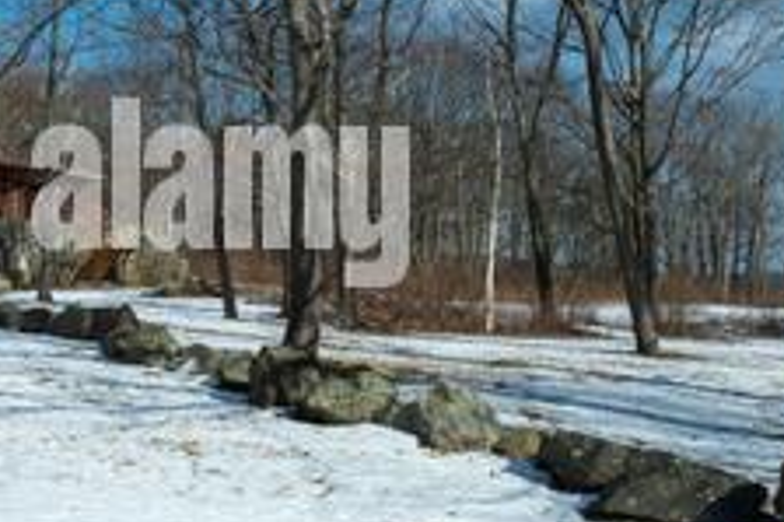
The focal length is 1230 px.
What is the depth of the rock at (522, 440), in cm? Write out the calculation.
Opposite edges: (493, 443), (542, 443)
True size ≈ 28.8 cm
Apparent size = 542 - 493 = 49 px
Depth = focal length * true size / apparent size = 1230 * 28.8 / 49 = 722.9 cm
